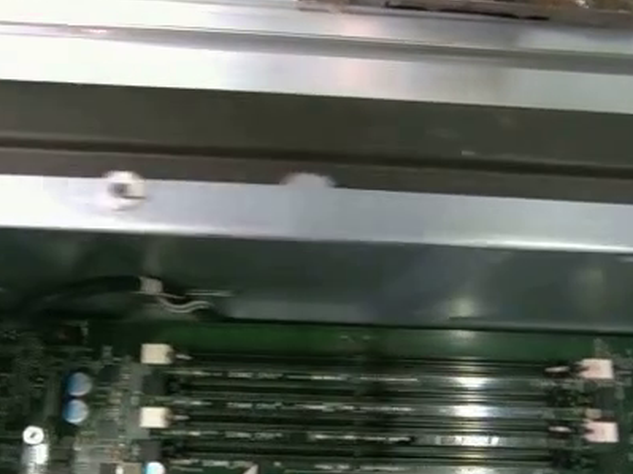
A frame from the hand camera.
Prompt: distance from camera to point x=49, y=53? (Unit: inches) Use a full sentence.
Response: The depth of point x=49, y=53 is 10.2 inches.

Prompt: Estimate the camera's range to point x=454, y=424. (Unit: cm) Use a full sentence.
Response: From the viewpoint of this photo, point x=454, y=424 is 22.3 centimeters away.

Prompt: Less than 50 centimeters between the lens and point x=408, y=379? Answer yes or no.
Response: yes

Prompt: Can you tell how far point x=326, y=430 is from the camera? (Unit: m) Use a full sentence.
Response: In camera coordinates, point x=326, y=430 has a depth of 0.215 meters.

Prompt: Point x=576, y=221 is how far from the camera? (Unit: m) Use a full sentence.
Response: In this image, the depth of point x=576, y=221 is roughly 0.084 meters.

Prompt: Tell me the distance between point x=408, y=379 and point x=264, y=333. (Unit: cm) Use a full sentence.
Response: The direct distance between point x=408, y=379 and point x=264, y=333 works out to 5.3 centimeters.

